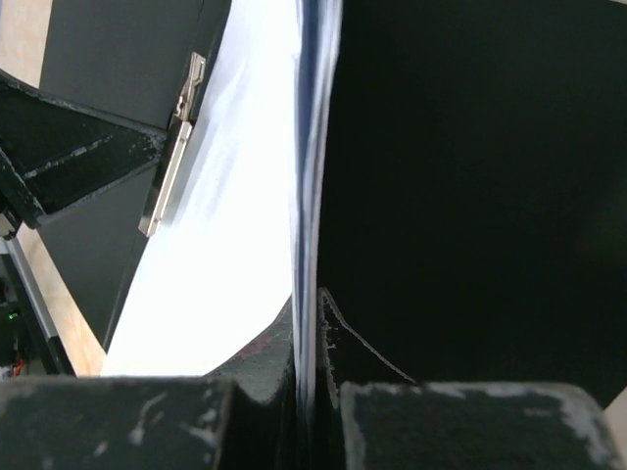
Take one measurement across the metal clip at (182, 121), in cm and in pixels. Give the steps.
Actual size ≈ 11.4 cm
Edge pixels: (147, 236), (203, 56)
Apparent size = √((203 - 147)² + (236 - 56)²) = 189 px
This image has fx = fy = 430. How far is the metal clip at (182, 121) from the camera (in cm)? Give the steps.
Distance = focal length × actual size / apparent size = 430 × 11.4 / 189 = 25.9 cm
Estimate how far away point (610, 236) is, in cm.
11.7
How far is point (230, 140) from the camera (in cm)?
22.1
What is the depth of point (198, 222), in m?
0.241
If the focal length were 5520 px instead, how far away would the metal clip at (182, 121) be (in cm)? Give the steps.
Distance = focal length × actual size / apparent size = 5520 × 11.4 / 189 = 333.0 cm
